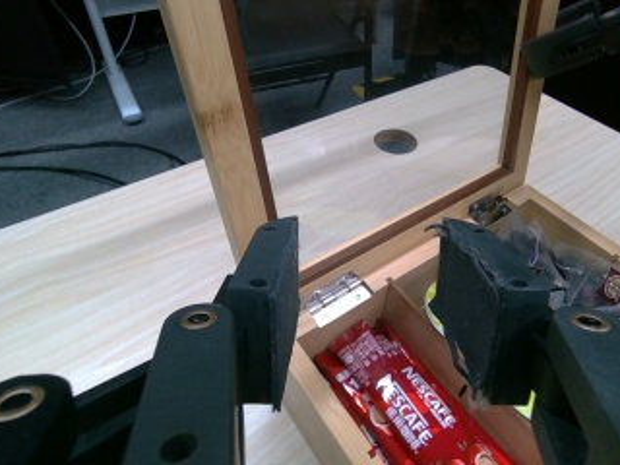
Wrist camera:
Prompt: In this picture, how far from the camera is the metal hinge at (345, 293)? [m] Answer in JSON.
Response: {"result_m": 0.246}

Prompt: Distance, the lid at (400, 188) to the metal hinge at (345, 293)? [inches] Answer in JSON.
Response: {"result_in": 2.8}

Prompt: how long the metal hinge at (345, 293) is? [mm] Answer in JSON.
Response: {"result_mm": 37}

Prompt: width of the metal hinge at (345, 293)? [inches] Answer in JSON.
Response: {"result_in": 0.8}

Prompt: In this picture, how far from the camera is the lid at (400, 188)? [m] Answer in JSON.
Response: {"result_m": 0.258}

